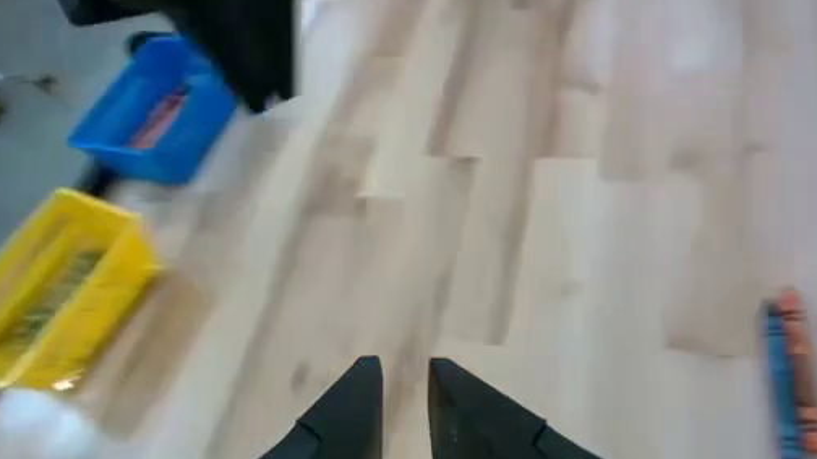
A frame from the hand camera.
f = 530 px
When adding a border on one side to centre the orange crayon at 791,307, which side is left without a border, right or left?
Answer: left
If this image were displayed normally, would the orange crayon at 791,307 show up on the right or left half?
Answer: right
